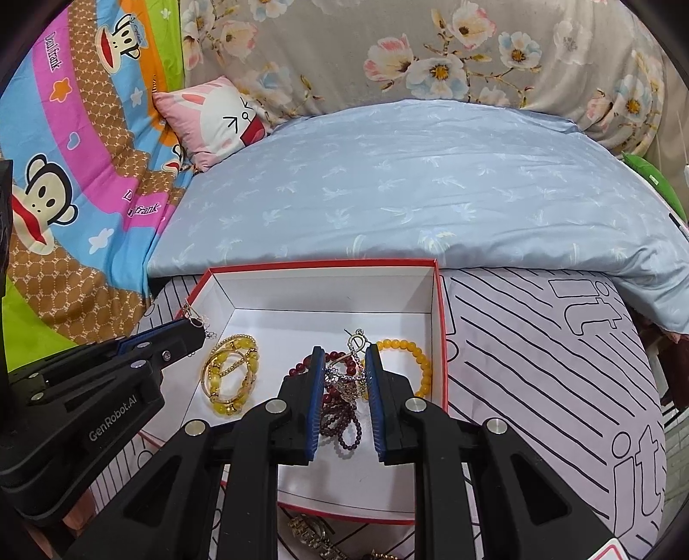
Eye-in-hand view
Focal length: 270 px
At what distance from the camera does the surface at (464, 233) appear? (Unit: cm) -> 26.5 centimetres
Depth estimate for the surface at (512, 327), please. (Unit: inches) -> 8.4 inches
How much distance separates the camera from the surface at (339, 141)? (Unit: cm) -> 59.7 centimetres
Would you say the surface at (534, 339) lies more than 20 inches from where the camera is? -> No
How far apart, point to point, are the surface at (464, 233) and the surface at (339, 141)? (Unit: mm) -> 478 millimetres
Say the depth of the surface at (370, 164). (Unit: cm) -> 44.8 centimetres
